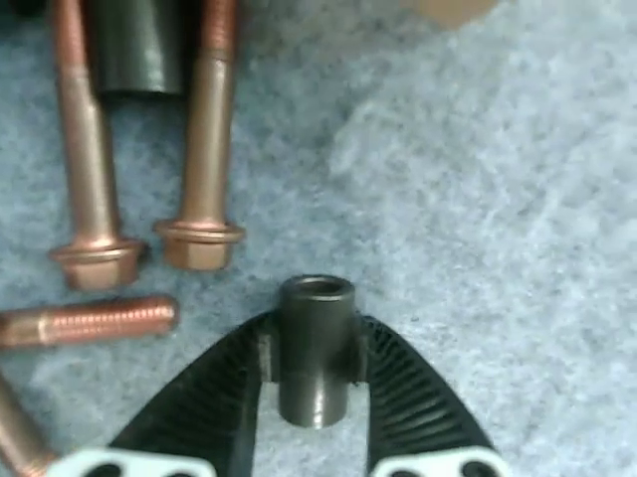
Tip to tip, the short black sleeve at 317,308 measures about 0.037 metres.
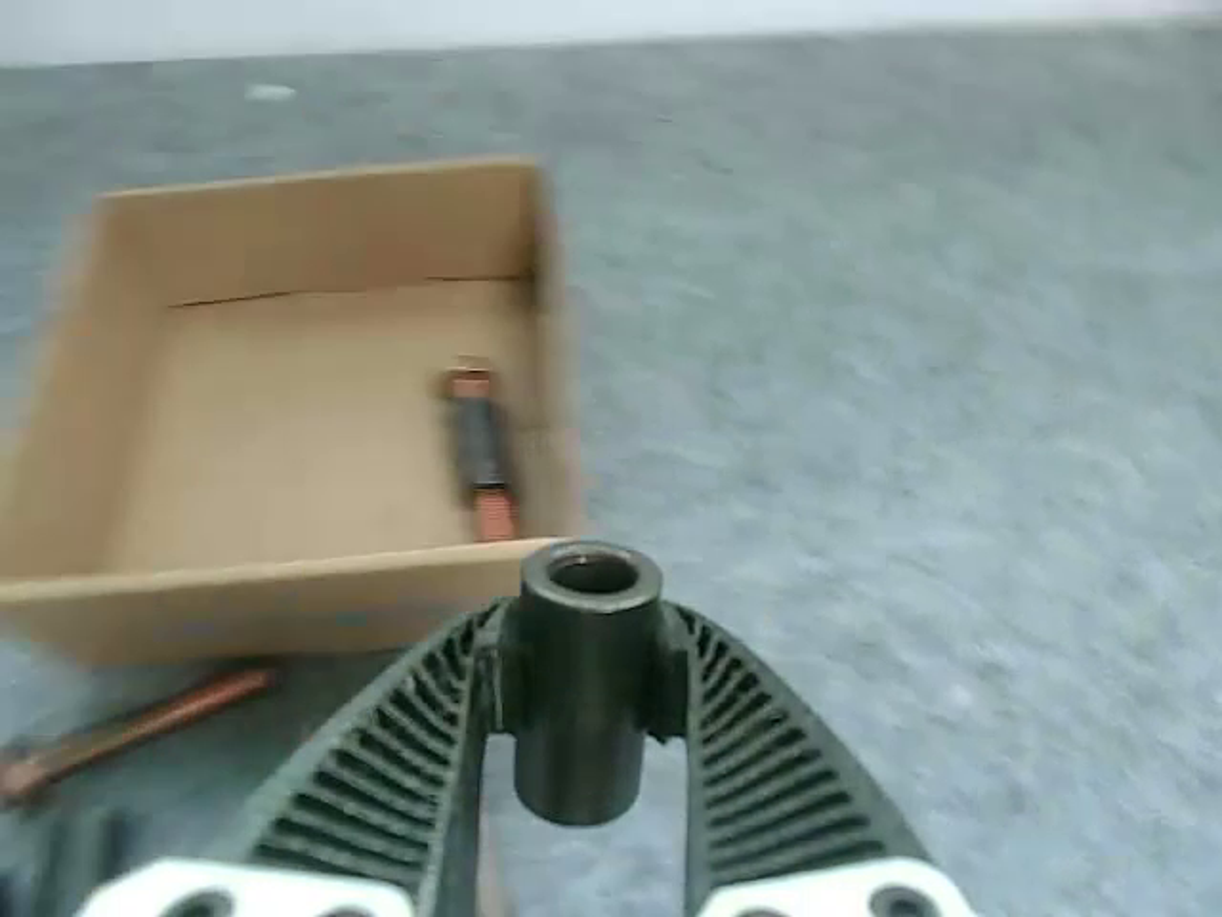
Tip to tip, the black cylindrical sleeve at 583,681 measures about 0.038 metres.
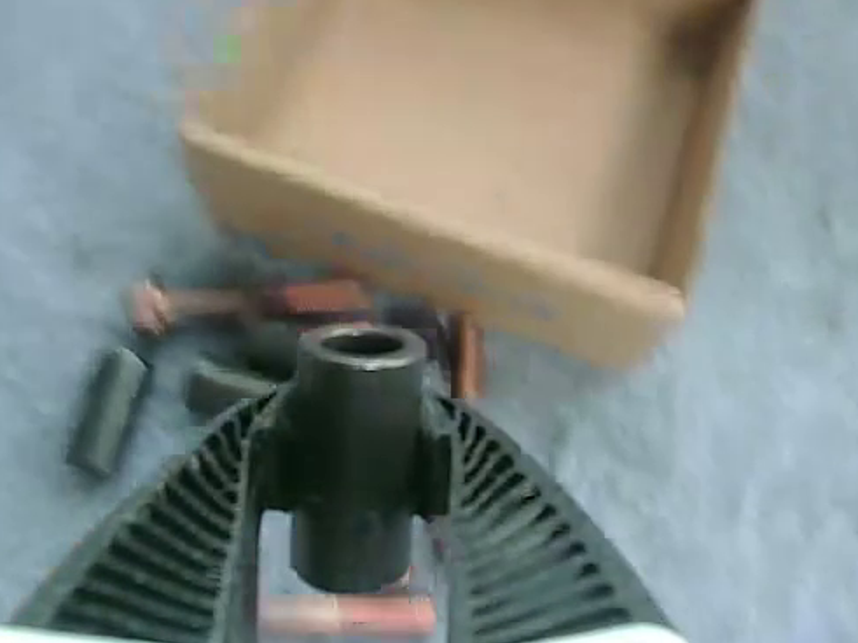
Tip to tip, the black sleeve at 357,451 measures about 0.038 metres.
